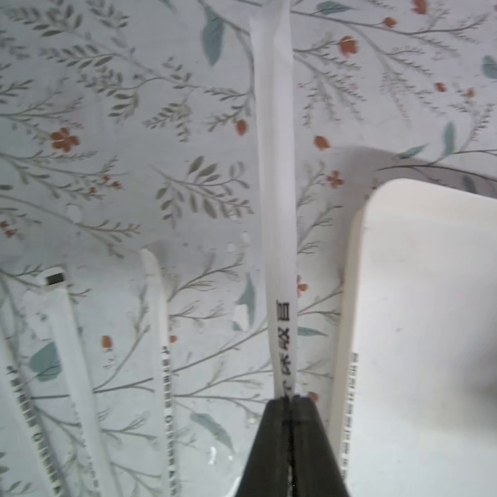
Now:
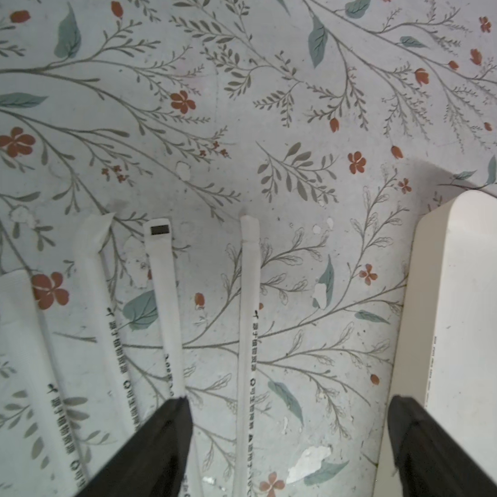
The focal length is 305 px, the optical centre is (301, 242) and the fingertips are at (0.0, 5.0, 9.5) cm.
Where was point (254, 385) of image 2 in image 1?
[171, 421]
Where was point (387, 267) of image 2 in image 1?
[319, 274]
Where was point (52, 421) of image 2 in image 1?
out of view
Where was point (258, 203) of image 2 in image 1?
[160, 232]
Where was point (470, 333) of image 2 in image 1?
[423, 334]
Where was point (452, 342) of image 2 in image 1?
[403, 346]
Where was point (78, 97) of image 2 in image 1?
out of view
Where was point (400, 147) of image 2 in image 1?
[326, 136]
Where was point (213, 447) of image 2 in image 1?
[137, 484]
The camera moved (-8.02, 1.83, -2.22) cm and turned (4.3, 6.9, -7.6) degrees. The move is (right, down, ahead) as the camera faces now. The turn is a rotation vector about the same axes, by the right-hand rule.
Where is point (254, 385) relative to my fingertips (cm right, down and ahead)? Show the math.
Same point in image 1: (171, 421)
Lens distortion: small
Corrected for the turn = (171, 421) rotated by (-4.3, -6.9, 7.6) degrees = (90, 443)
Disparity in x = 90 - 254 = -164 px
Pixels from centre = 90 - 301 = -211 px
Depth = (focal length * move right - pixels from centre * move ahead) / disparity = (305 * (-8.02) - (-211) * (-2.22)) / (-164) = (-2446.1 - 468.42) / (-164) = -2914.52 / (-164) = 17.8 cm
Right of the camera ~ -2.7 cm
Down from the camera ~ 7.8 cm
From the fingertips = (right, down, depth) - fingertips = (-2.7, 7.8, 17.8) - (0.0, 5.0, 9.5) = (-2.7, 2.8, 8.3) cm
Between the fingers? no
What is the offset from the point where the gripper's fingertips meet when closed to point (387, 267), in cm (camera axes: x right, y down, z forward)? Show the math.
Same point in image 1: (319, 274)
Lens distortion: small
Corrected for the turn = (319, 274) rotated by (-4.3, -6.9, 7.6) degrees = (276, 297)
Disparity in x = 276 - 387 = -111 px
Pixels from centre = 276 - 301 = -25 px
Depth = (focal length * move right - pixels from centre * move ahead) / disparity = (305 * (-8.02) - (-25) * (-2.22)) / (-111) = (-2446.1 - 55.5) / (-111) = -2501.6 / (-111) = 22.5 cm
Right of the camera = (x - centre x) * depth / focal length = (387 - 301) * 22.5 / 305 = 6.3 cm
Down from the camera = (y - centre y) * depth / focal length = (267 - 242) * 22.5 / 305 = 1.8 cm
From the fingertips = (right, down, depth) - fingertips = (6.3, 1.8, 22.5) - (0.0, 5.0, 9.5) = (6.3, -3.2, 13.0) cm
Between the fingers? no
